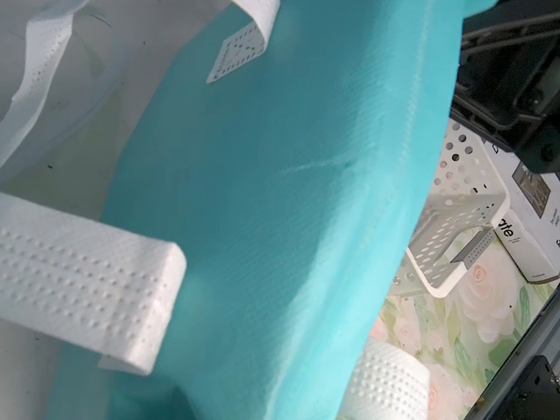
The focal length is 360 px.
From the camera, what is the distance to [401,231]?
0.093 meters

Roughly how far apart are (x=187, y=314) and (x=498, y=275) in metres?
0.589

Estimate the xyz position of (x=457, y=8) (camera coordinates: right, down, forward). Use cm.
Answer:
(4.8, -5.0, 11.6)

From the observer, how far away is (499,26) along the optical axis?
162 millimetres

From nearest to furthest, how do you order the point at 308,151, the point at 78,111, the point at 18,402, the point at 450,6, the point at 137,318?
the point at 137,318
the point at 308,151
the point at 450,6
the point at 18,402
the point at 78,111

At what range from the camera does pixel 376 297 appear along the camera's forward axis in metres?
0.089

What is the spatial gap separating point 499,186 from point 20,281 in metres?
0.503

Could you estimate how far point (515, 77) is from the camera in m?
0.178

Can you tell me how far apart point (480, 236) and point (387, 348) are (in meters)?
0.339

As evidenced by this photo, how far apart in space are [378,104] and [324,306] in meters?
0.049

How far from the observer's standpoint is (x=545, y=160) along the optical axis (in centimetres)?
18.4

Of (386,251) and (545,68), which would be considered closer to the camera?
(386,251)

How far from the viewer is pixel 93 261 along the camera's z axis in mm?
72

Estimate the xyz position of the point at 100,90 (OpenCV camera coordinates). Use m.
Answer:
(-0.153, -0.092, 0.313)

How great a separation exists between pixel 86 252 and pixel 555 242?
0.694 meters

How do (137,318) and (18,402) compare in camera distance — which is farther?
(18,402)

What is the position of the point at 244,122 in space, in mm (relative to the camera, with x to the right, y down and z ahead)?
(-12, -24, 116)

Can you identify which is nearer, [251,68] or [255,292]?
[255,292]

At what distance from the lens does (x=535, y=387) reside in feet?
1.643

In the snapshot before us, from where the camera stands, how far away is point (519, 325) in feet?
1.797

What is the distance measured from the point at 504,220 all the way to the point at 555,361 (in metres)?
0.215

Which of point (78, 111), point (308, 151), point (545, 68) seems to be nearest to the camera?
point (308, 151)

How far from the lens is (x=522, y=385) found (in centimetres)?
48.7
